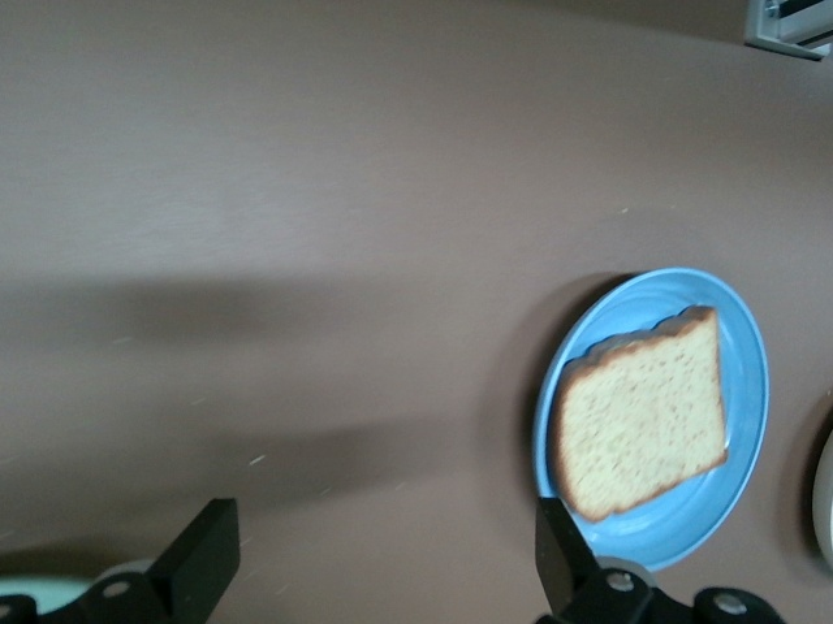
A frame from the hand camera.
How far ahead of the fingertips is the blue plate located at (660,532), measured along the gripper's pointing direction? Answer in millimetres. Write numbers in words. -> One hundred seventy-eight millimetres
Tell me whether the hand should shift up or down, as the wrist camera sees it, to point at the blue plate located at (660,532). -> Down
how far do I still have to push forward to be even with the slice
Answer in millimetres. Write numbers in words. -> One hundred fifty-four millimetres
For the next grasp on the slice, shift left or shift right? -> Right
